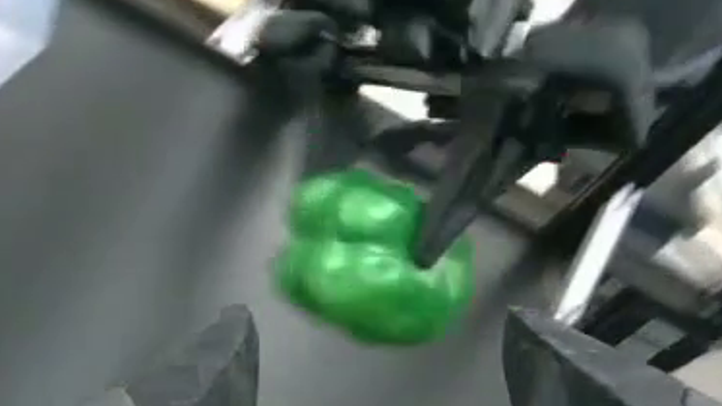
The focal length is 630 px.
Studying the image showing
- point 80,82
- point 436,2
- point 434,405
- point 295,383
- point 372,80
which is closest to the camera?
point 436,2

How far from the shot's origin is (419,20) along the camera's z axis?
27.7 cm

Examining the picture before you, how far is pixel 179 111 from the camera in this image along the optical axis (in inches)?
23.24

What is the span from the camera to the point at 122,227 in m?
0.473

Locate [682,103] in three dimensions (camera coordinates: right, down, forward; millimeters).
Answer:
(299, -92, 604)

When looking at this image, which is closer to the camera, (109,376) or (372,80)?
(372,80)

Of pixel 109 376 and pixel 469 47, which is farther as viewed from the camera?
pixel 109 376

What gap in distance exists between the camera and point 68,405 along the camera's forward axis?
36.8 cm

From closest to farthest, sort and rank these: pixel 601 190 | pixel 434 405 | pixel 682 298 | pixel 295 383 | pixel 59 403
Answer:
pixel 59 403
pixel 295 383
pixel 434 405
pixel 601 190
pixel 682 298

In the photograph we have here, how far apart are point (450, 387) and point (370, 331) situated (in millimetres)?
276

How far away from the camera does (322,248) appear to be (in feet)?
0.879

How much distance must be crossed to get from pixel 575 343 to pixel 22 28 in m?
0.514

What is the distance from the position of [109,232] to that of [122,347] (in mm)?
97

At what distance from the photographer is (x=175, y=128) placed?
0.571 meters

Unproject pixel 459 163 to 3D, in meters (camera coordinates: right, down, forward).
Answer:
(0.040, -0.016, 0.261)

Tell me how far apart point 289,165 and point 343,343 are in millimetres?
195

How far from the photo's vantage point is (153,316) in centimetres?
43.6

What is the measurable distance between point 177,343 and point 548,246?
1.501 ft

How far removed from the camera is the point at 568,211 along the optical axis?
2.340 ft

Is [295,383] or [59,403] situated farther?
[295,383]

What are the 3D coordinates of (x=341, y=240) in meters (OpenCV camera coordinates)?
(-0.009, 0.016, 0.267)

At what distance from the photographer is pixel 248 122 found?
0.627m

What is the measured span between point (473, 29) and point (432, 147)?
1.501 ft
